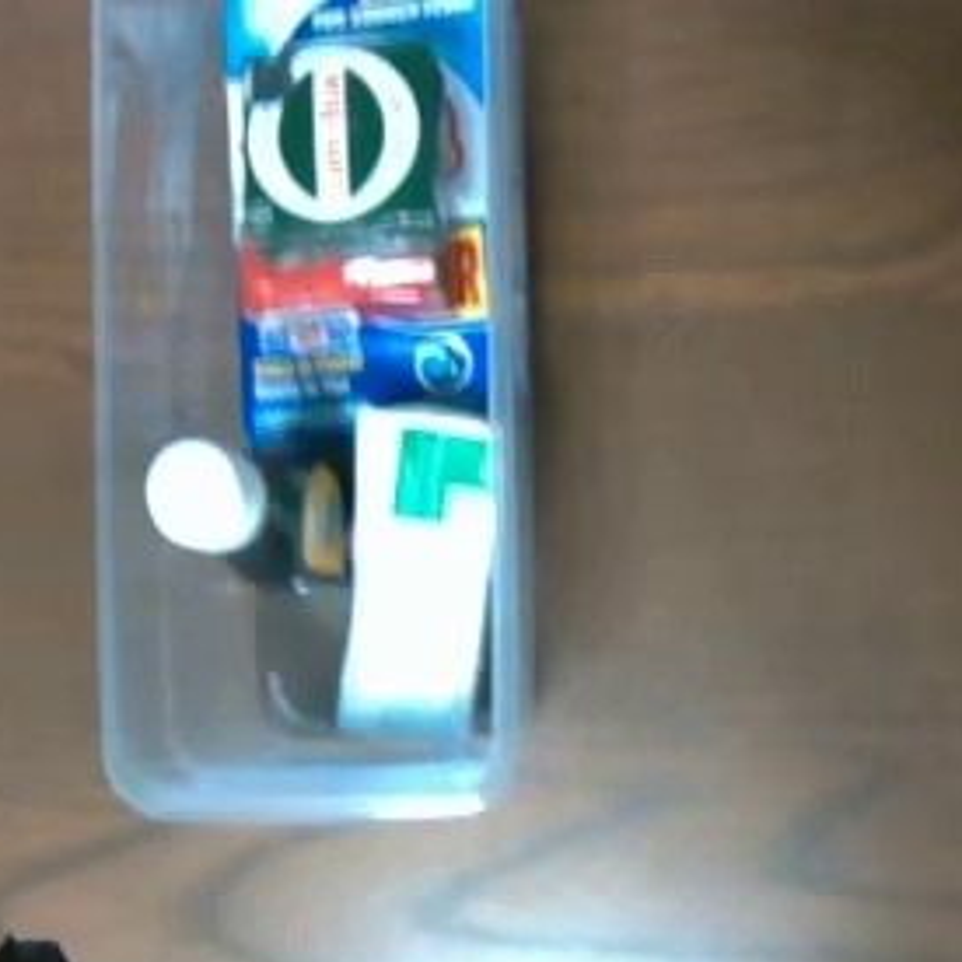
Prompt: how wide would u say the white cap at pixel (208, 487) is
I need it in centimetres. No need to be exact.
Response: 4 centimetres, roughly.

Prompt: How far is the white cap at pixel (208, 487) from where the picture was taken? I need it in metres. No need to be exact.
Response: About 0.34 metres.

